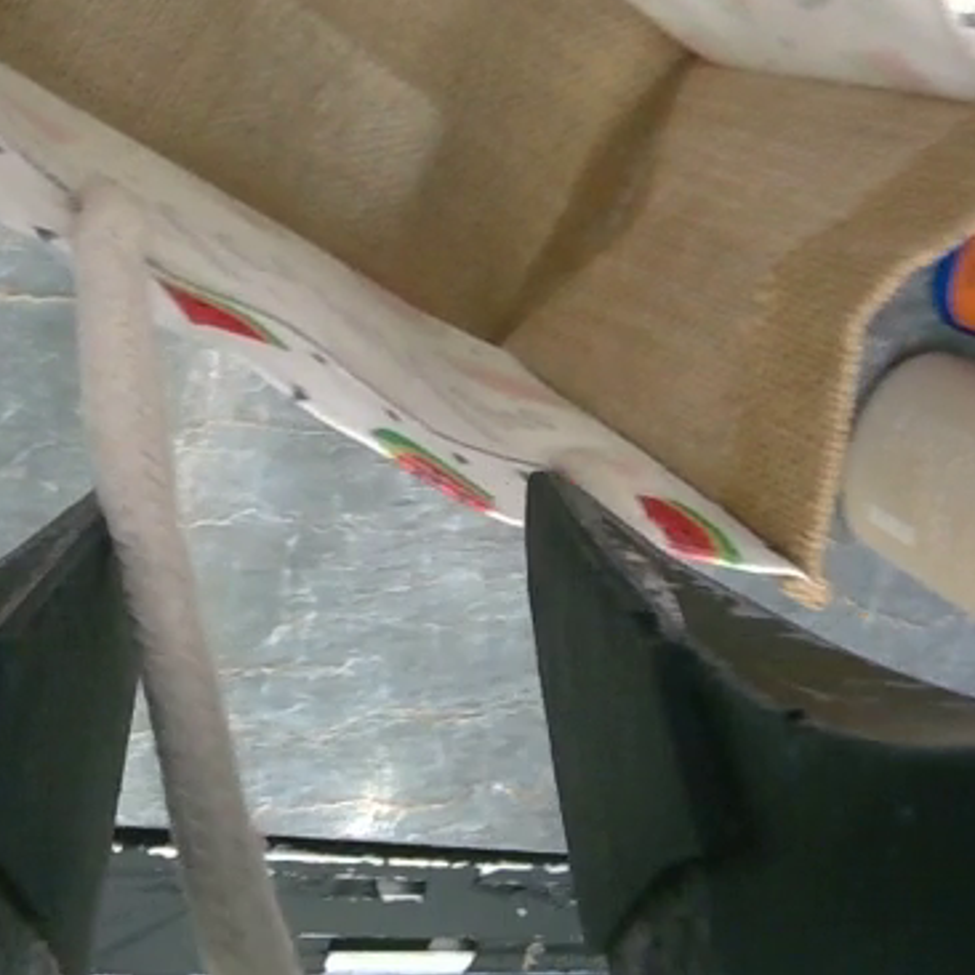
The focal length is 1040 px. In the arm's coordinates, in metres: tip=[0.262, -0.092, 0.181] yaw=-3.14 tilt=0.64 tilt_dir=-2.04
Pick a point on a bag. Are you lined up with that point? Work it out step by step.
Bag: at (539, 70)
Where the gripper would land if lowered straight down: (155, 248)
Error right in the image ≈ 0.120 m
Error up in the image ≈ 0.047 m
Image right, in the arm's axes = (cos(yaw), sin(yaw)) = (cos(-3.14), sin(-3.14)) = (-1.000, -0.002)
Image up, in the arm's axes = (-sin(yaw), cos(yaw)) = (0.002, -1.000)
Move = error right * image right + error up * image up = 0.120 * (-1.000, -0.002) + 0.047 * (0.002, -1.000) = (-0.120, -0.047) m
Goal = tip + move = (0.262, -0.092) + (-0.120, -0.047) = (0.142, -0.139) m
Distance to move = sqrt((-0.120)^2 + (-0.047)^2) = 0.129 m
Lined up (within 0.02 m)? 0.129 >= 0.02, so no
